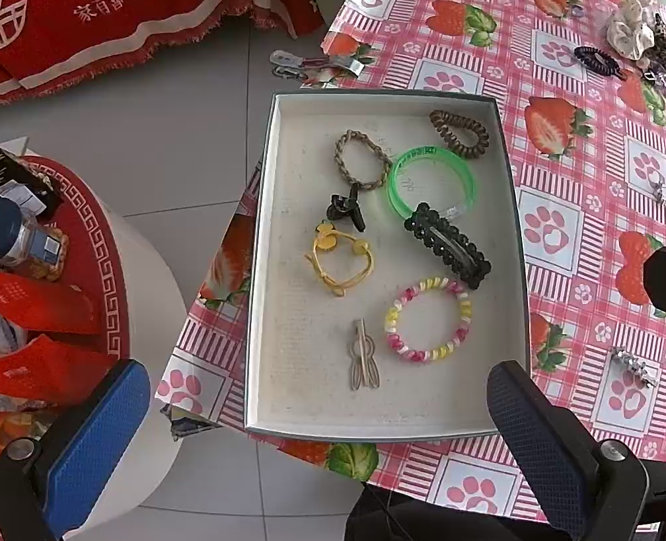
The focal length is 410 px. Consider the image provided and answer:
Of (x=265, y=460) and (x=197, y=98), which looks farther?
(x=197, y=98)

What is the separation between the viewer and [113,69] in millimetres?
1155

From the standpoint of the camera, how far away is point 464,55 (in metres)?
0.395

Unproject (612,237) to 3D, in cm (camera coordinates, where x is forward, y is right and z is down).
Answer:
(32.6, 27.2, -2.7)

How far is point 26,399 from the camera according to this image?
0.423m

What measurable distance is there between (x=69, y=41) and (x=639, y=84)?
1.440 meters

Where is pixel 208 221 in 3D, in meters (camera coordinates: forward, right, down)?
(1.017, -0.325, -0.126)

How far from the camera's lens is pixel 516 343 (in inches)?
11.51

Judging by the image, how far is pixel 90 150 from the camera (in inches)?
43.11

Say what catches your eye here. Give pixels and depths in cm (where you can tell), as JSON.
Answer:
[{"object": "beaded bracelet", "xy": [430, 329]}, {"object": "brown coil tie", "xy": [457, 131]}, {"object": "cluttered round stool", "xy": [146, 289], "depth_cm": 62.7}, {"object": "black barrette", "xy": [448, 244], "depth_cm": 31.7}, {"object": "braided bracelet", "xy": [360, 162]}, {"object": "yellow bracelet", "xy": [339, 256]}]

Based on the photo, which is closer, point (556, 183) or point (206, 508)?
point (556, 183)

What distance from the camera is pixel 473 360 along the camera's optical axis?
303 millimetres

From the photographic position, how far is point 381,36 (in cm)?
40.9

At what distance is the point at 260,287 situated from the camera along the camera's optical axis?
0.318m

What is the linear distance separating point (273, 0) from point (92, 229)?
81.2cm

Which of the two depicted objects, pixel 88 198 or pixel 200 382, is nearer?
pixel 200 382

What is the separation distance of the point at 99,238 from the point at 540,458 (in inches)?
26.49

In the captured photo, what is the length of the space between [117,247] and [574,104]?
67.1 cm
